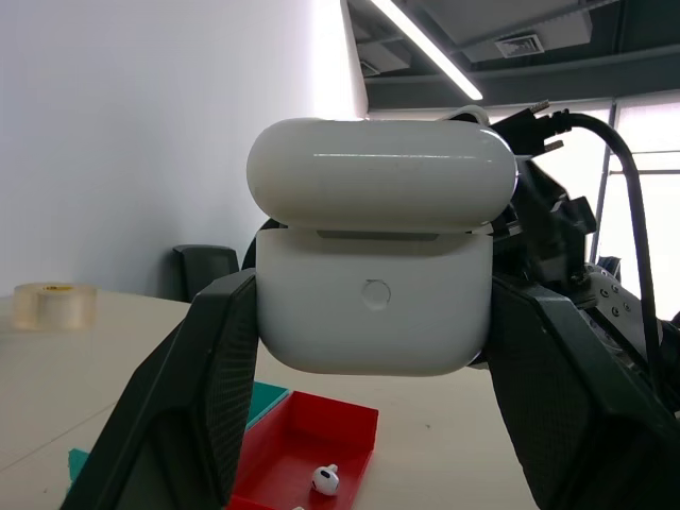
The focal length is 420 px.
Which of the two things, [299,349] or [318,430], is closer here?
[299,349]

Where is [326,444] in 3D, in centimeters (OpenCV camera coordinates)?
(-0.9, 15.7, 35.1)

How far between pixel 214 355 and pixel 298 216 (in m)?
0.030

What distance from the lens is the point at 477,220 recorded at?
0.079 m

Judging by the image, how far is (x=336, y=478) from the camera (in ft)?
0.944

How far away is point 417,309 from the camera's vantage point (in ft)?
0.282

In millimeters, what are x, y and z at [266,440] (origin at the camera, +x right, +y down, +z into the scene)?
(-56, 143, 326)

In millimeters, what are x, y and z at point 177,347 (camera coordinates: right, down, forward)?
(-25, 14, 67)

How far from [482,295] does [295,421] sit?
31.1 cm

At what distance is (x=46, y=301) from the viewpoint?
64.6 centimetres

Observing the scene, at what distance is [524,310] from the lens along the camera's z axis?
0.246ft

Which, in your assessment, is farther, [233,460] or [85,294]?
[85,294]

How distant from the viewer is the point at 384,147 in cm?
7.5

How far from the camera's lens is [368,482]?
32.4 centimetres

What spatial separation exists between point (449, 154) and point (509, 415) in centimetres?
5.1

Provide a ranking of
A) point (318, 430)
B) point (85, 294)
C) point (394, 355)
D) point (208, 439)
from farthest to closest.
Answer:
point (85, 294) > point (318, 430) > point (394, 355) > point (208, 439)

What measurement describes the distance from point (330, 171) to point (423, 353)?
0.042 meters

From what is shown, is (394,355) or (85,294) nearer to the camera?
(394,355)

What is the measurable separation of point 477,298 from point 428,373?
1.9 centimetres

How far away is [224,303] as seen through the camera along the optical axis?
78 mm

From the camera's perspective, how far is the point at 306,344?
0.289 feet

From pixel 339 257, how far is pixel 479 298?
0.030 metres

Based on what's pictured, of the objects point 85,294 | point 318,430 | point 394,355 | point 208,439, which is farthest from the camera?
point 85,294
